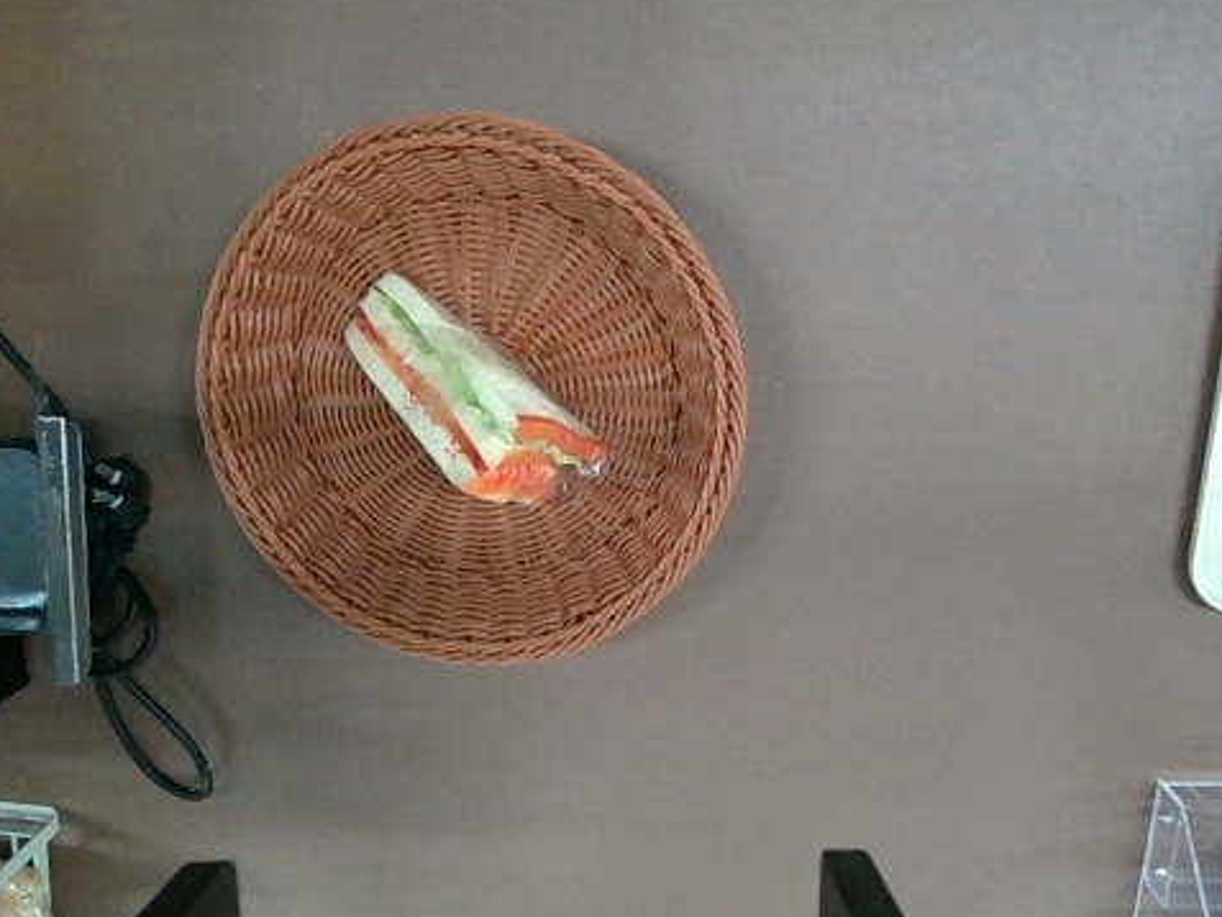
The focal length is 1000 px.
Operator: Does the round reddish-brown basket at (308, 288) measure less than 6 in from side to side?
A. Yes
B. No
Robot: B
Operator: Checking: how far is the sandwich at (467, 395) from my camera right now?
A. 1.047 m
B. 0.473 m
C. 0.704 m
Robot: B
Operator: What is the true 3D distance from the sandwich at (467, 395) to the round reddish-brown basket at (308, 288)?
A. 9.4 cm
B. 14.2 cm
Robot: B
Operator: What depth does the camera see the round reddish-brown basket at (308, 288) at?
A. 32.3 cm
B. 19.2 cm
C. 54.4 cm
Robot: C
